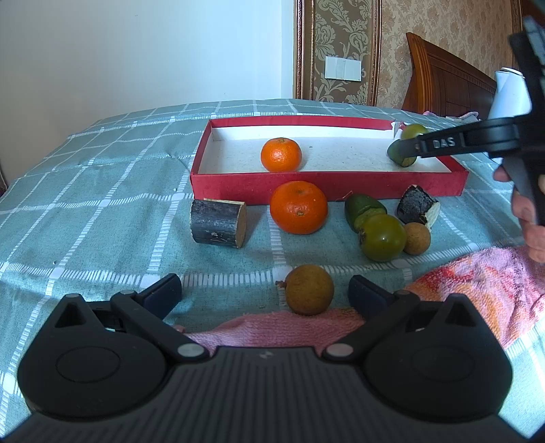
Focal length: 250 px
Report the point-to-point distance between the teal checked cover @ (102, 190) and the brown round fruit @ (309, 289). Give it in centimetres. Format: JSON
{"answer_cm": 25.8}
Kindly provide the distance between the point at (95, 63) and the pink towel @ (476, 282). Give it in centimetres. Format: JSON
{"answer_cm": 100.8}
Estimate depth: the dark wedge-shaped chunk @ (417, 205). Give it in centimetres. Format: JSON
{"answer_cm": 18.3}
How far back from the lens is the smaller tan round fruit @ (417, 239) in centimetres? Format: JSON
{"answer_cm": 16.3}
